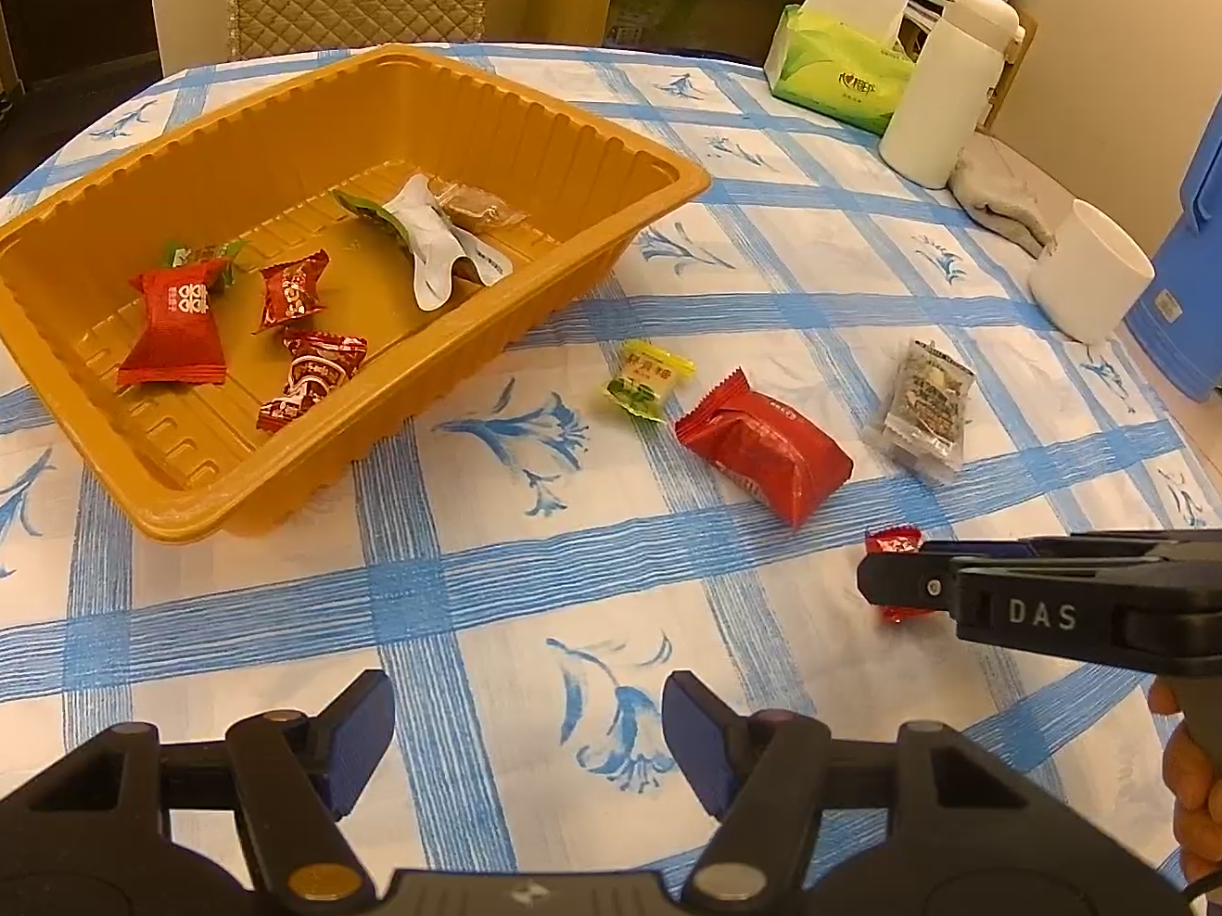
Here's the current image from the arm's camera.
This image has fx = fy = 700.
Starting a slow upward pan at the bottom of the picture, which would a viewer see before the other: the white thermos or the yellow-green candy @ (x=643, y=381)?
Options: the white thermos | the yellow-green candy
the yellow-green candy
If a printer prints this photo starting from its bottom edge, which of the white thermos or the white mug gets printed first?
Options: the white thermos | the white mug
the white mug
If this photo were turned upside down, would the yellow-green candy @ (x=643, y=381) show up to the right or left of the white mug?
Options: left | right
right
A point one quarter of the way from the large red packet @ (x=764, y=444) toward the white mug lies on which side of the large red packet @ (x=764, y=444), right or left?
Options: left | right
right
